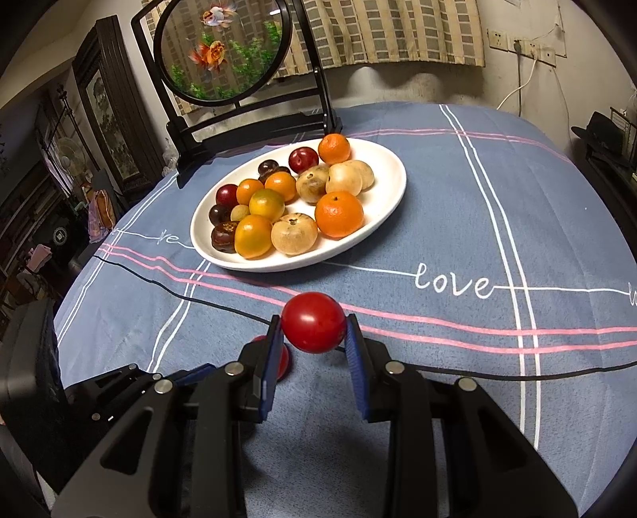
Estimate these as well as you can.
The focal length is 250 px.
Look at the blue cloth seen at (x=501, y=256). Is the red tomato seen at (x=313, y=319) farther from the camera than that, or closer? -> closer
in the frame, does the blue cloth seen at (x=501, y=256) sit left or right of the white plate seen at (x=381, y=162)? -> right
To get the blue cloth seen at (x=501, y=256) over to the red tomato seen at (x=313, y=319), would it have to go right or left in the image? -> left
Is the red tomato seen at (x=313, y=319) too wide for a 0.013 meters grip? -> yep
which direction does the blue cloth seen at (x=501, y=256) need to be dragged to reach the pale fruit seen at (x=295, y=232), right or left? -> left
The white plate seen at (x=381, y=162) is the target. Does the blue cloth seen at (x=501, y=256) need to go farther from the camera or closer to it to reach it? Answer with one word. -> farther
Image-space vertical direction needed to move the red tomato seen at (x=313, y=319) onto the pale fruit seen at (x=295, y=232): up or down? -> up
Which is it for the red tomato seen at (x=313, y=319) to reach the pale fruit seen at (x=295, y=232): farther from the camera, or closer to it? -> farther
